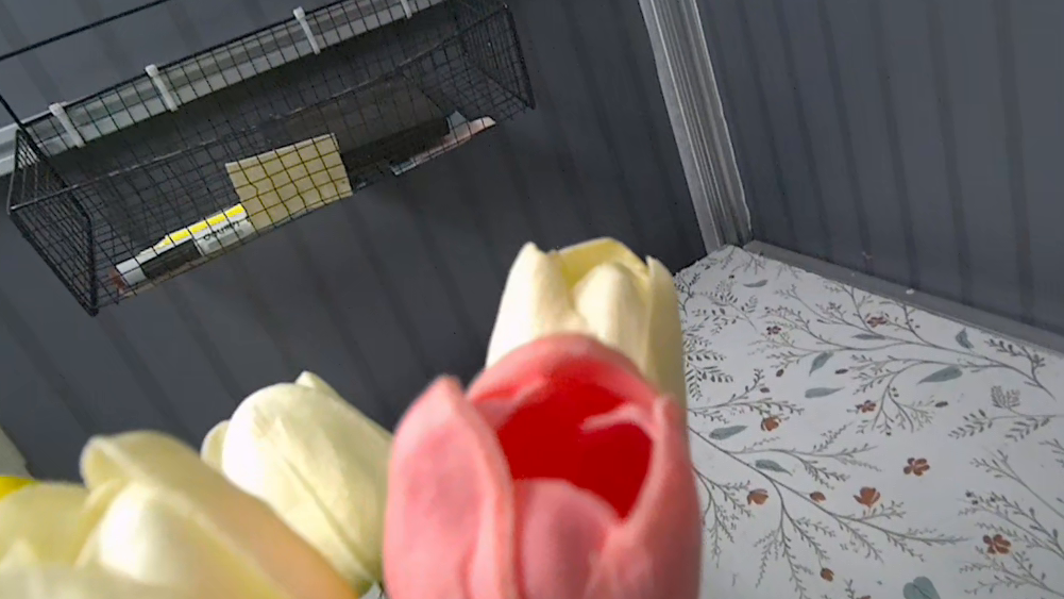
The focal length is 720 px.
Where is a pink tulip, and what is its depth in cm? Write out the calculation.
Location: (544, 526)
Endpoints: (384, 543), (701, 543)
Size in the image = 701 - 384 = 317 px
True size ≈ 3.2 cm
Depth = focal length × true size / size in the image = 720 × 3.2 / 317 = 7.3 cm
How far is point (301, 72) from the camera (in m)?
0.640
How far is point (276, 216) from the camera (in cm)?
53.3
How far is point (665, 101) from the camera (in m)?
0.827
